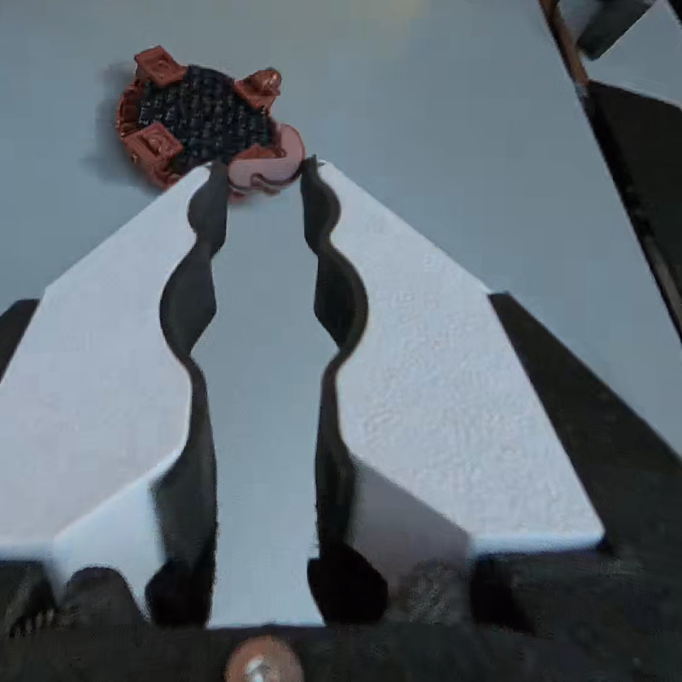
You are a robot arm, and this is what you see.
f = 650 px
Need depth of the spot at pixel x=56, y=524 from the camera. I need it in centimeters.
6.7 cm
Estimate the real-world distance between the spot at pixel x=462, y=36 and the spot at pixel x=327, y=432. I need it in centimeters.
42.7 cm
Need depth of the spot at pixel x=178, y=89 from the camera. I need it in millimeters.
280 mm
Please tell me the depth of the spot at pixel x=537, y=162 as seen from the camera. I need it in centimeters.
40.8 cm
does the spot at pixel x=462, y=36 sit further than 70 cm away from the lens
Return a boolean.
false
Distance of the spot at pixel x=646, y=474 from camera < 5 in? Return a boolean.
true
